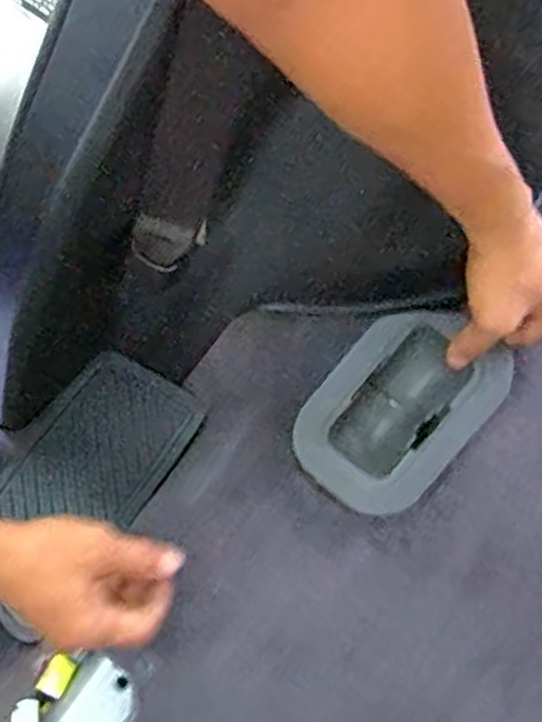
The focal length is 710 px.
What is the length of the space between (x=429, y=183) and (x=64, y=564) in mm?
316

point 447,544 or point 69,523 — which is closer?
point 69,523

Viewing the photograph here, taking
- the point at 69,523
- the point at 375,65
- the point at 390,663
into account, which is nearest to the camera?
the point at 375,65

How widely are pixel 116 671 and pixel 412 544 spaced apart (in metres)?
0.244

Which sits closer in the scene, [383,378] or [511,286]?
[511,286]

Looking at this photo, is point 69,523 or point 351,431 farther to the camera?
point 351,431

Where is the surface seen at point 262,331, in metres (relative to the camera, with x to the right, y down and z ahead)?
(-0.010, -0.025, 0.594)

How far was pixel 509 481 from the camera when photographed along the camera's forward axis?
55.7cm

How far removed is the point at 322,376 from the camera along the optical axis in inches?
22.39

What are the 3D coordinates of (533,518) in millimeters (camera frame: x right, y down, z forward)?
(188, 115, 549)

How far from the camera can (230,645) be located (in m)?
0.539

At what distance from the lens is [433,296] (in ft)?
1.789

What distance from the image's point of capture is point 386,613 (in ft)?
1.776

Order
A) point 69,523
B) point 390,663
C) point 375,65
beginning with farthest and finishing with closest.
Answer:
point 390,663 → point 69,523 → point 375,65

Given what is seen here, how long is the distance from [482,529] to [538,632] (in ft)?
0.253

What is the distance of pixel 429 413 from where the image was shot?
0.546 meters

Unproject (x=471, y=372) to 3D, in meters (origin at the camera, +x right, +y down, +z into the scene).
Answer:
(0.143, 0.008, 0.539)

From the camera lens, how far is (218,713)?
1.727ft

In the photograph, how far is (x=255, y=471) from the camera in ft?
1.925

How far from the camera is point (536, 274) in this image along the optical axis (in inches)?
18.45

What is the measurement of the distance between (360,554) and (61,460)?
282 millimetres

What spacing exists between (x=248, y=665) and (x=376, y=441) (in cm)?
19.2

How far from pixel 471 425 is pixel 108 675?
1.082 feet
